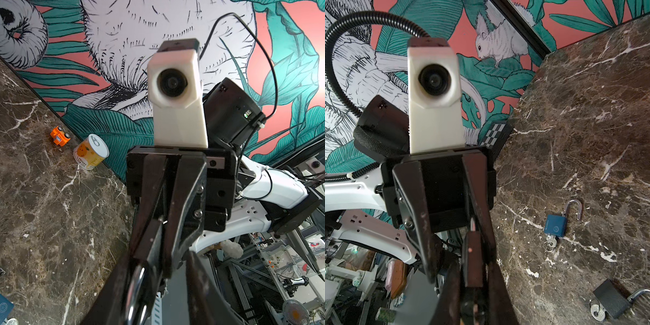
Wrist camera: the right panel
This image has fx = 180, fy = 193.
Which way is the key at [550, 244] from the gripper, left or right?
right

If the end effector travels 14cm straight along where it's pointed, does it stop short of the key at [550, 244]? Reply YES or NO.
YES

